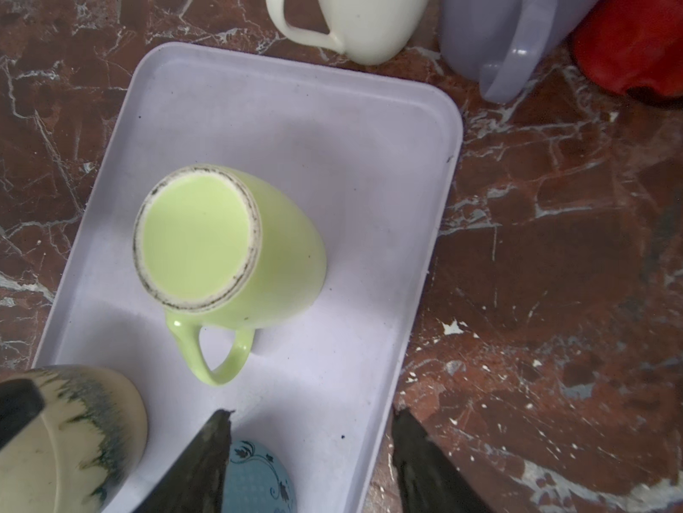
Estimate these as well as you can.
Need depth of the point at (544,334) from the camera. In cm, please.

19.8 centimetres from the camera.

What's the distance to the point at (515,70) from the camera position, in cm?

About 15.4 centimetres.

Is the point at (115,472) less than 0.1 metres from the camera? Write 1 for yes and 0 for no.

0

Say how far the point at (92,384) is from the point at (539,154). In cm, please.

Estimated: 33.2 centimetres.

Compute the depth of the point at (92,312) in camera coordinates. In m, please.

Close to 0.219 metres.

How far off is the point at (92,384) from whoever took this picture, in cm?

About 17.2 centimetres.

